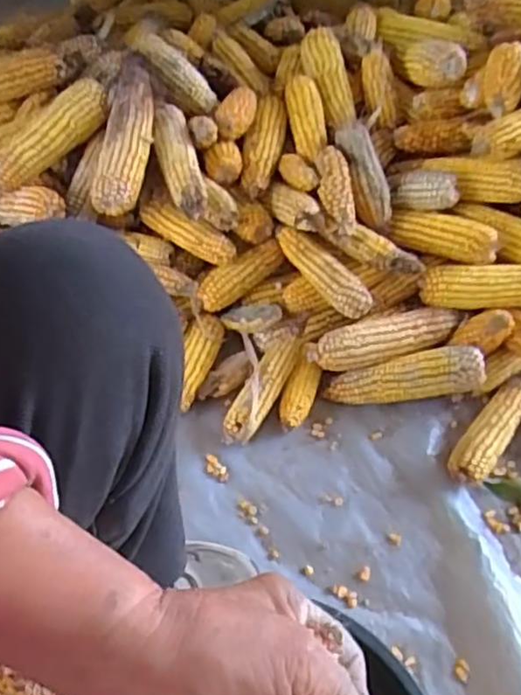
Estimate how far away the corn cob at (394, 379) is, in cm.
69.9
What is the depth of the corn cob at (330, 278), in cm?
70.6
